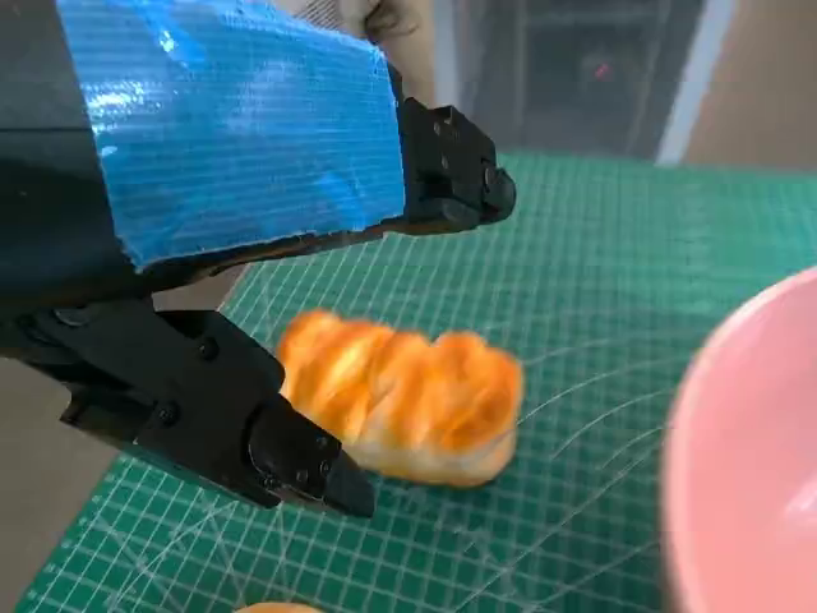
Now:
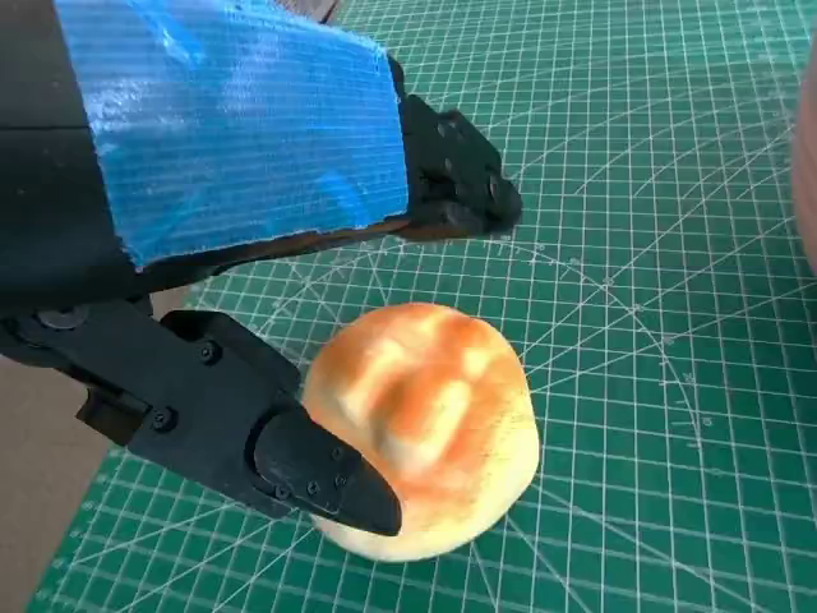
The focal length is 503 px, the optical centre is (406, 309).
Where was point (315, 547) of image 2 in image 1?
out of view
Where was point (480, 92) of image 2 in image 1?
[427, 300]
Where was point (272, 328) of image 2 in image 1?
[164, 565]
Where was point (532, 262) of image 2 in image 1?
[440, 527]
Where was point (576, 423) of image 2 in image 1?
out of view
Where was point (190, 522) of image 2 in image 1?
out of view
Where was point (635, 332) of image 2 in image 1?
out of view
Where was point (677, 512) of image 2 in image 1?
out of view
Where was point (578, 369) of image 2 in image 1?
out of view
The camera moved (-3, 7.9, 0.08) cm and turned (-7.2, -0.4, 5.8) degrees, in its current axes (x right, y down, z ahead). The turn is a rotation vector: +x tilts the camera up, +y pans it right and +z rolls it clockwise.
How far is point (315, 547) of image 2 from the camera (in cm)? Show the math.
Same point in image 1: out of view, so can't triangulate
Depth: about 16.1 cm
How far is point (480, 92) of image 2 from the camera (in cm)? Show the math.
Same point in image 1: (427, 300)
Lens distortion: small
Without the rotation = (427, 300) rotated by (7.2, 0.4, -5.8) degrees = (427, 234)
Parallax in y = 234 - 92 = 142 px
Pixels from centre = 234 - 309 = -75 px
Depth = (focal length * move down - pixels from centre * move ahead) / parallax = (503 * 7.9 - (-75) * 0.08) / 142 = (3973.7 - (-6)) / 142 = 3979.7 / 142 = 28.0 cm
